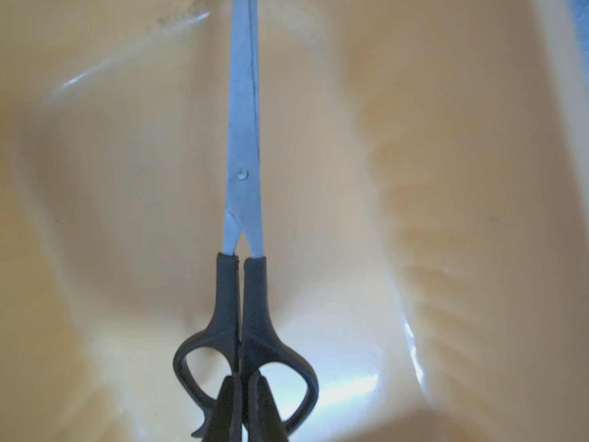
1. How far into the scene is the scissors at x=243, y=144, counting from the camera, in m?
Roughly 0.097m.
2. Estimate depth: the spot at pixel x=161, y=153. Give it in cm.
The camera is 10.1cm from the spot at pixel x=161, y=153.
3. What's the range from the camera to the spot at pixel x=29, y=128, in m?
About 0.092m from the camera.
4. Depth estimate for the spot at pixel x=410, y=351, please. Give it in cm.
12.5cm or so.
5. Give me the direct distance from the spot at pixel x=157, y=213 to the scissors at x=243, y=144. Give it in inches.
Around 1.7in, point to point.
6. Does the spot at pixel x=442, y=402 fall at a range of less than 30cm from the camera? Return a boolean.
true
